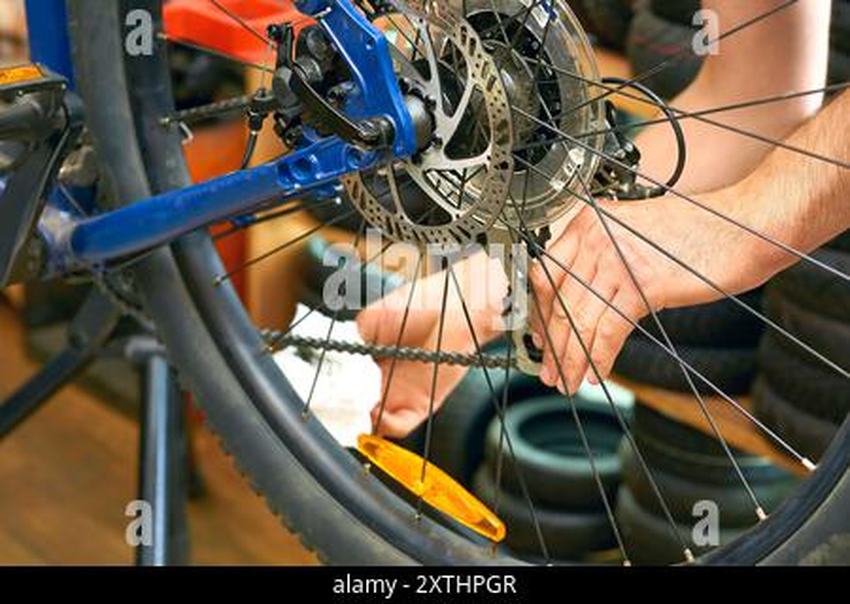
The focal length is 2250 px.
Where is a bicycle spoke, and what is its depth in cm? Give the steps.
Pixel: (611, 402)
Opposite edges: (543, 263), (690, 561)
Size in the image = √((690 - 543)² + (561 - 263)²) = 332 px
Physical size ≈ 18.9 cm
Distance = focal length × physical size / size in the image = 2250 × 18.9 / 332 = 128.1 cm
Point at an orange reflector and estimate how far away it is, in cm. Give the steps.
Pixel: (431, 486)
Opposite edges: (359, 436), (503, 535)
Size in the image = √((503 - 359)² + (535 - 436)²) = 175 px
Physical size ≈ 10.4 cm
Distance = focal length × physical size / size in the image = 2250 × 10.4 / 175 = 133.7 cm
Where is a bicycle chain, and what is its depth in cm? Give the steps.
Pixel: (386, 352)
Opposite edges: (263, 338), (514, 365)
Size in the image = √((514 - 263)² + (365 - 338)²) = 252 px
Physical size ≈ 15.9 cm
Distance = focal length × physical size / size in the image = 2250 × 15.9 / 252 = 142.0 cm
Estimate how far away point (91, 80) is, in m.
1.396
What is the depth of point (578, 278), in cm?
127.0
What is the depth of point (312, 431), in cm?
139.6
